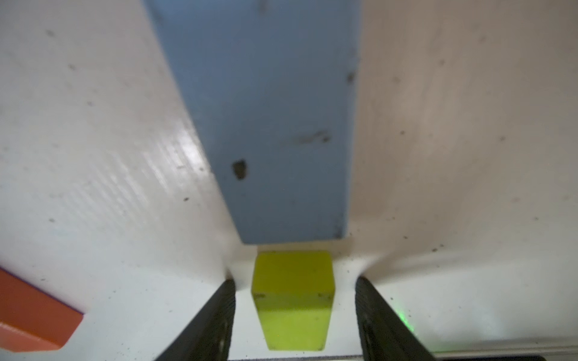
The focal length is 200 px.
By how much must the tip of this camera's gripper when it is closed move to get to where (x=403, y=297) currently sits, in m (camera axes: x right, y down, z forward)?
(0.058, 0.009, 0.012)

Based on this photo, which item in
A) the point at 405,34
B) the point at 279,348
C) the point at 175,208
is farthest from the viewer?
the point at 279,348

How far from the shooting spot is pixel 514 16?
42 millimetres

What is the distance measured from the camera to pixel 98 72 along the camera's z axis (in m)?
0.044

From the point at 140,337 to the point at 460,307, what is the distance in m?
0.191

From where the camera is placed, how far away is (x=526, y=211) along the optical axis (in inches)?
2.94

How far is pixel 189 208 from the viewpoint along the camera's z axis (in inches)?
2.67

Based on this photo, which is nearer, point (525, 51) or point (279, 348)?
point (525, 51)

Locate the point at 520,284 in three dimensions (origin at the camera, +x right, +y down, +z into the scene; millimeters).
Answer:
(118, 52, 105)

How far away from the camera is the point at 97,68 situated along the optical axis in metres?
0.044

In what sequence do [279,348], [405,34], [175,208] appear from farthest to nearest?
[279,348], [175,208], [405,34]

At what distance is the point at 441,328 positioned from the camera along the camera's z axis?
132 mm

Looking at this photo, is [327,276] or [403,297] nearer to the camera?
[327,276]

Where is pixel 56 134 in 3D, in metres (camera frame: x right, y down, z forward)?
(-0.060, -0.010, 0.051)

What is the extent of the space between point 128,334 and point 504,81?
198mm

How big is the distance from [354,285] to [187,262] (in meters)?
0.077

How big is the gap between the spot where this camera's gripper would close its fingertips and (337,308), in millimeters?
33

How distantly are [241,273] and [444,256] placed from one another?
0.090 metres

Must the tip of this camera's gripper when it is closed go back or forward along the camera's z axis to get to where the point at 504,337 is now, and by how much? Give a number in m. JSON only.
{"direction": "forward", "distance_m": 0.050}

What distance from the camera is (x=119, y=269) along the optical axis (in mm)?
85

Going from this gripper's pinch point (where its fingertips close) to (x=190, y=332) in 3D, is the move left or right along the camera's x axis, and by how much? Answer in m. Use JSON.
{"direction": "left", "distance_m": 0.034}

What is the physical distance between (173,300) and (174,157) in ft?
0.268

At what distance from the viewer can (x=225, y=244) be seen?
0.259 feet

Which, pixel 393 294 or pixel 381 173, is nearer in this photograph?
pixel 381 173

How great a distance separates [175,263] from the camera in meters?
0.084

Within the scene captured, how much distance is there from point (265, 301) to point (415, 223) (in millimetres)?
61

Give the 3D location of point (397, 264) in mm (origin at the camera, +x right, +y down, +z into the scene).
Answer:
(47, 36, 91)
